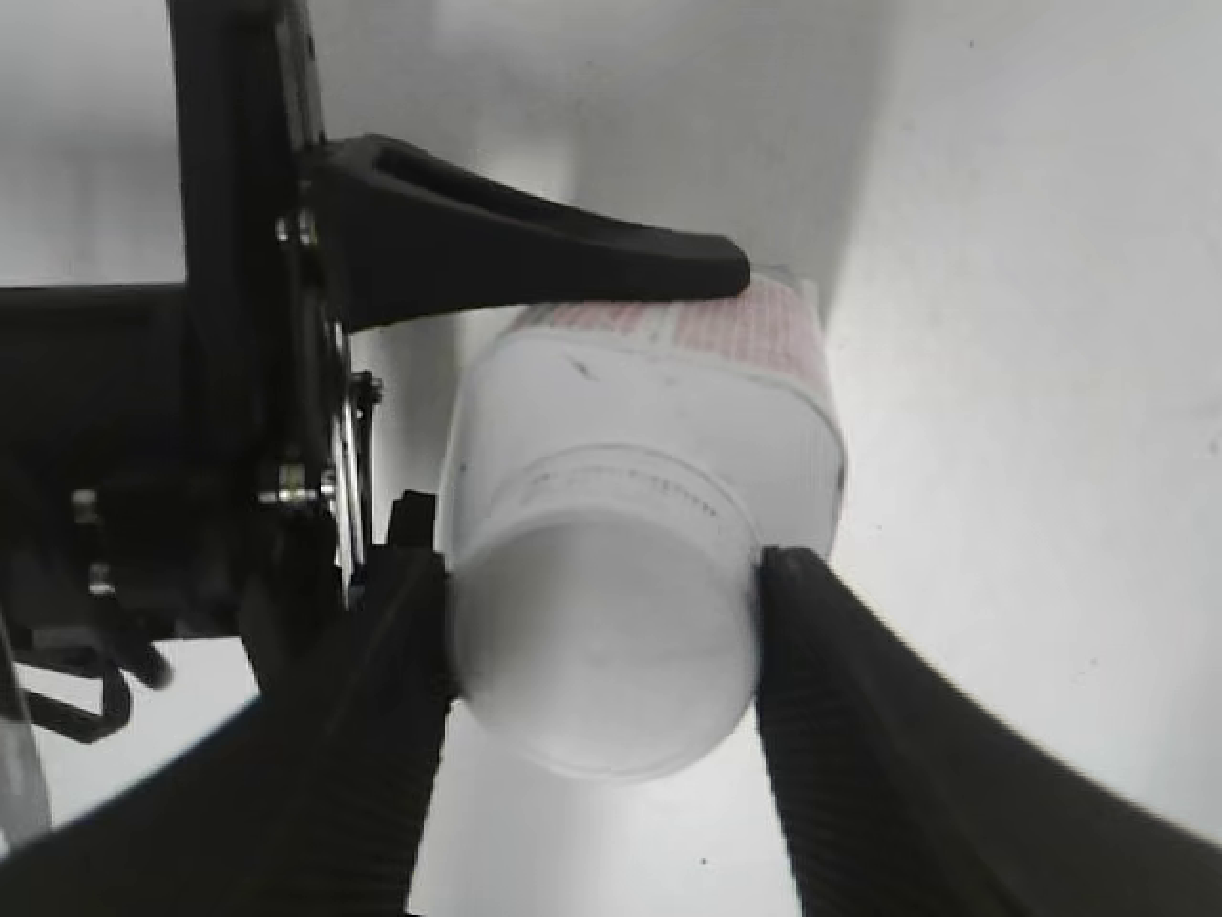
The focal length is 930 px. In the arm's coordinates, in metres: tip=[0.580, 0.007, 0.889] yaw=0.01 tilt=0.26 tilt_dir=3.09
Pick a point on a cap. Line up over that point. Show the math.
Cap: pixel (600, 660)
Spot straight below the gripper: (606, 620)
Error right in the image: about 0.002 m
Error up in the image: about 0.005 m (as if seen from straight overhead; perspective puts the point's pixel below the landing spot)
Image right, in the arm's axes = (cos(yaw), sin(yaw)) = (cos(0.01), sin(0.01)) = (1.000, 0.010)
Image up, in the arm's axes = (-sin(yaw), cos(yaw)) = (-0.010, 1.000)
Move = error right * image right + error up * image up = 0.002 * (1.000, 0.010) + 0.005 * (-0.010, 1.000) = (0.002, 0.005) m
Goal = tip + move = (0.580, 0.007) + (0.002, 0.005) = (0.582, 0.012) m
Length of the move = sqrt(0.002^2 + 0.005^2) = 0.005 m
Lined up to begin with (within 0.02 m)? 0.005 < 0.02, so yes
